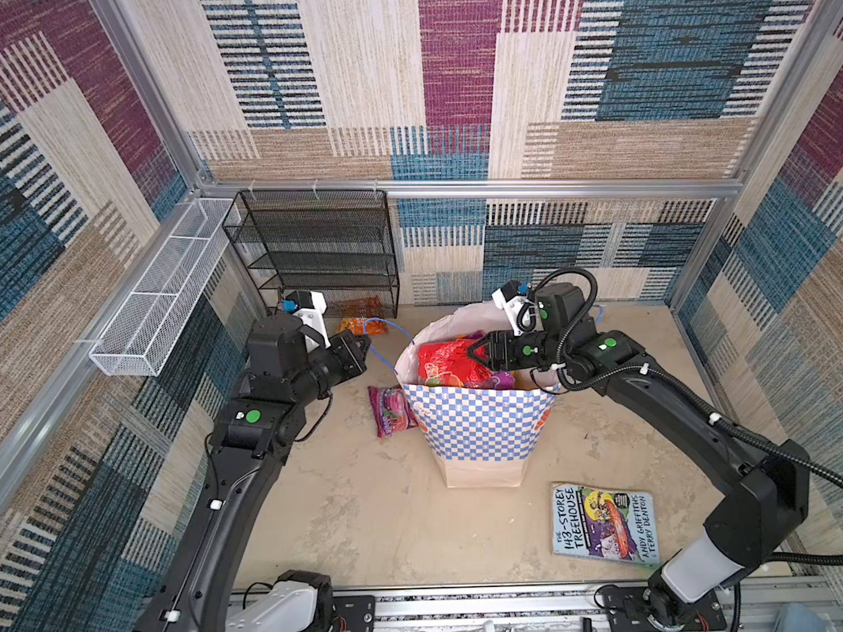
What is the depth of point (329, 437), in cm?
97.2
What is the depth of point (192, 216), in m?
0.907
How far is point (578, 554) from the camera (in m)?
0.804
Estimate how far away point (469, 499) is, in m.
0.883
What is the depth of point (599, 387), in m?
0.583
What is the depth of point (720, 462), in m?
0.468
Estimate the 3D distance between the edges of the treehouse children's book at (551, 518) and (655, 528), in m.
0.197
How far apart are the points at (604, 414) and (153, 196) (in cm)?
105.7
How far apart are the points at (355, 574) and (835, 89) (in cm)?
122.0
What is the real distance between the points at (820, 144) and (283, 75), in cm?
99.3
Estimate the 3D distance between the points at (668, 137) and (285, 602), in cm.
110.0
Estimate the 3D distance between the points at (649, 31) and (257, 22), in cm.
68.6
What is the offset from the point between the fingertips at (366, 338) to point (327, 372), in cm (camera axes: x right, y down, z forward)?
-3.0, 5.0, -12.0
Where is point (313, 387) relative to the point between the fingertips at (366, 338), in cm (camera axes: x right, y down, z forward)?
-4.2, 6.8, -14.5
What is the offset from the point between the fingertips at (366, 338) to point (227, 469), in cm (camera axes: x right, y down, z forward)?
-9.1, 14.2, -26.6
